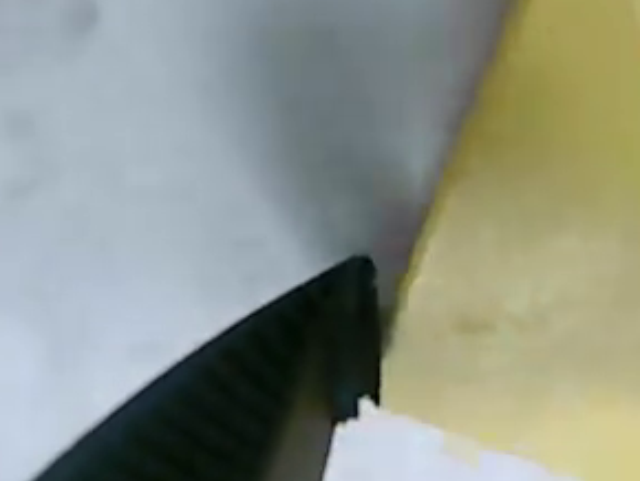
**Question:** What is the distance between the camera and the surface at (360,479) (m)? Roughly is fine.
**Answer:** 0.17

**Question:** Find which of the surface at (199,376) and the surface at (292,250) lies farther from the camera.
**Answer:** surface at (292,250)

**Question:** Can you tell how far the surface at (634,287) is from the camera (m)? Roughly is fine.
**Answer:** 0.13

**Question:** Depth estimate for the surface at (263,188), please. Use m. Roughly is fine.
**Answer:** 0.14

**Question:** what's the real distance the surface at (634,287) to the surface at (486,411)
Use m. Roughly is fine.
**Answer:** 0.03

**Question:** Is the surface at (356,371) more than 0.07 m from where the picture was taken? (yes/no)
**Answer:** yes

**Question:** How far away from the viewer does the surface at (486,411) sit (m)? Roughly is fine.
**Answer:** 0.14

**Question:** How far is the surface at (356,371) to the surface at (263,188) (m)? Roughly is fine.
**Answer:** 0.03

